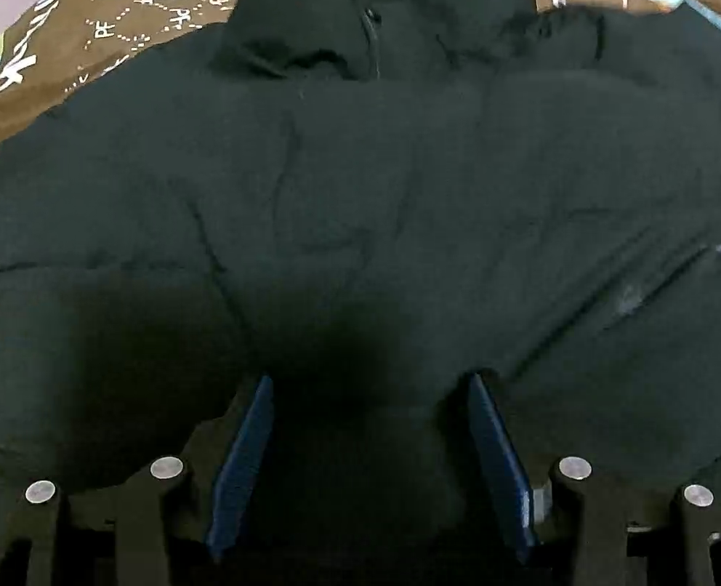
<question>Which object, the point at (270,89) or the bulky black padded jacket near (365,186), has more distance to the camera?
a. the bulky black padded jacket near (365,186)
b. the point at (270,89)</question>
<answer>b.</answer>
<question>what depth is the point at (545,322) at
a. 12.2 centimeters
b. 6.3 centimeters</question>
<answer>a.</answer>
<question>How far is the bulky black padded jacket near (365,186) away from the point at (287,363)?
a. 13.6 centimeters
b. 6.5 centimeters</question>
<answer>b.</answer>
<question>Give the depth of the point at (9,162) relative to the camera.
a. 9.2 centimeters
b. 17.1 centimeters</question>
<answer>b.</answer>
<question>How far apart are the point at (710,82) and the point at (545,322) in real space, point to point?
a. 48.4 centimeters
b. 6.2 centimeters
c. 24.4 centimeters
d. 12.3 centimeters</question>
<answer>c.</answer>
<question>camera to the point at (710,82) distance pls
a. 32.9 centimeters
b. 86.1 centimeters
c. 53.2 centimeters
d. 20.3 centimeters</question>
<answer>d.</answer>
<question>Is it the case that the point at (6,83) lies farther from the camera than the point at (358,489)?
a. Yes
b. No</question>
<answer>a.</answer>
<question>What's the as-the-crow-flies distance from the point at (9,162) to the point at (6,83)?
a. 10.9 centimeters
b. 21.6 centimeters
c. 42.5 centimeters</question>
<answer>c.</answer>
